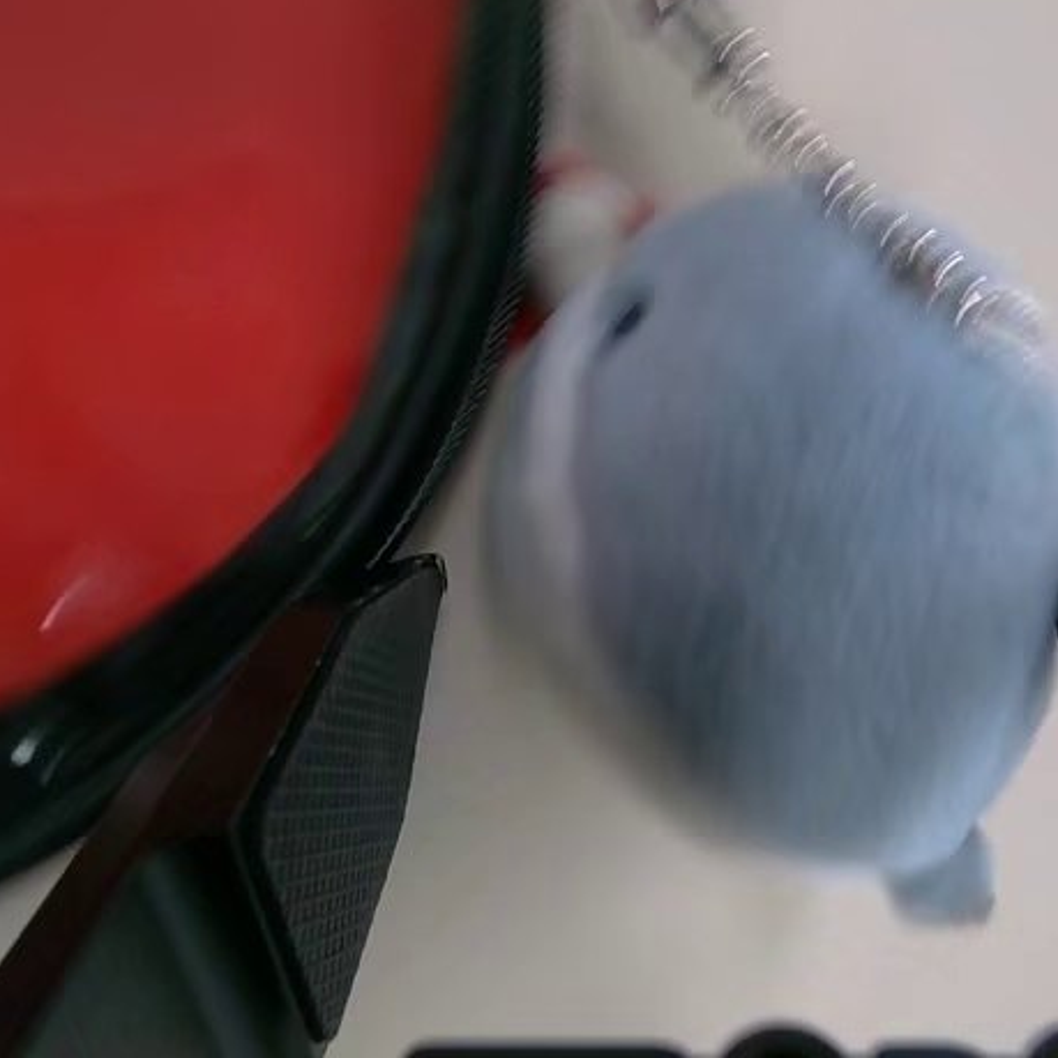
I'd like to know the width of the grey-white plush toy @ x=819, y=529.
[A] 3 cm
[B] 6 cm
B
